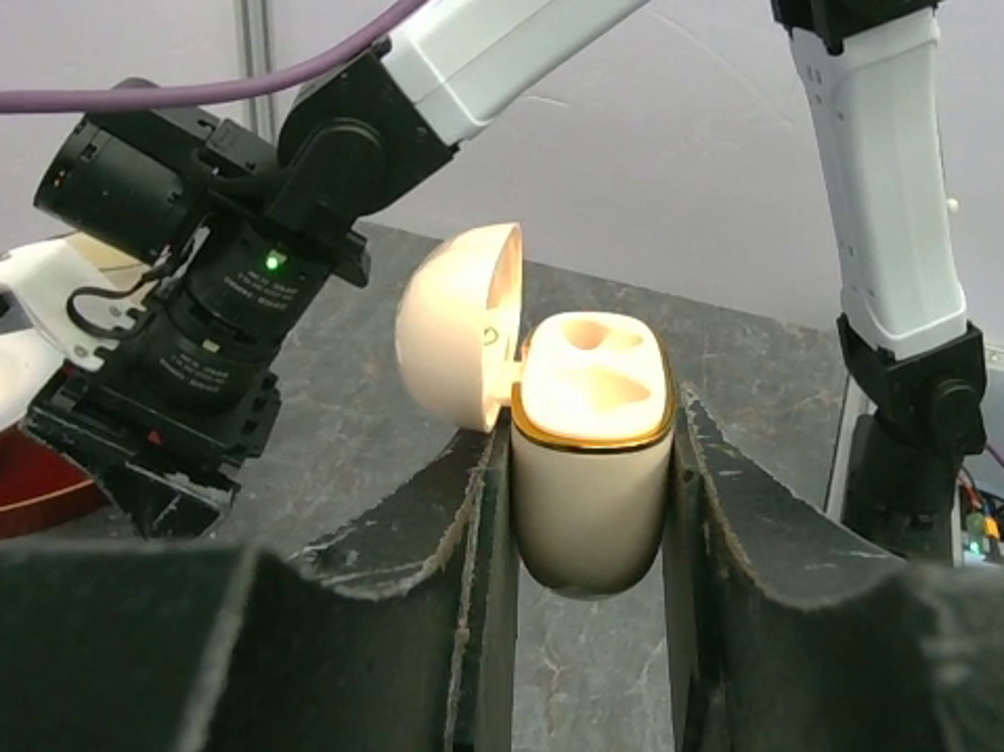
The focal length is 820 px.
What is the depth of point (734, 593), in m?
0.065
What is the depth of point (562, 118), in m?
0.857
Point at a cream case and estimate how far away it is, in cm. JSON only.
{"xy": [587, 388], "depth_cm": 11.6}
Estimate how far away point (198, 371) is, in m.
0.372
